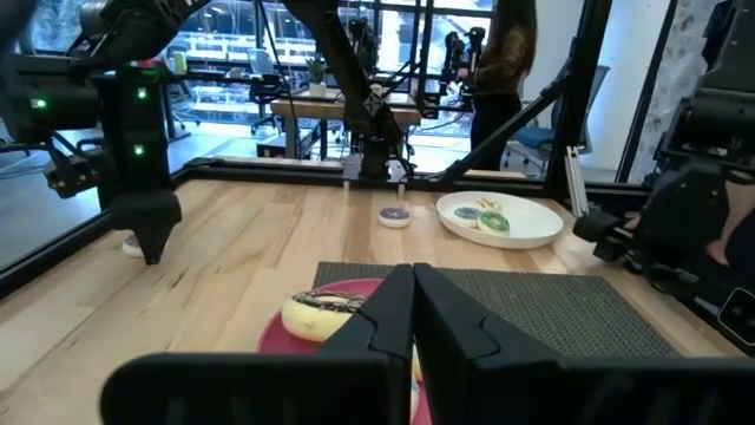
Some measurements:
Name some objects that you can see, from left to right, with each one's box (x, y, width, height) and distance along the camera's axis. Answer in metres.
wooden desk: [0, 181, 742, 244]; 0.492 m
office chair: [247, 48, 38, 88]; 3.439 m
pink plate: [257, 279, 174, 146]; 0.312 m
toy donut: [281, 290, 85, 52]; 0.291 m
gray woven placemat: [314, 262, 366, 96]; 0.404 m
toy donut: [379, 208, 32, 21]; 0.601 m
white plate: [436, 191, 128, 58]; 0.608 m
toy donut: [452, 205, 30, 24]; 0.600 m
toy donut: [475, 198, 26, 16]; 0.650 m
toy donut: [478, 211, 32, 25]; 0.580 m

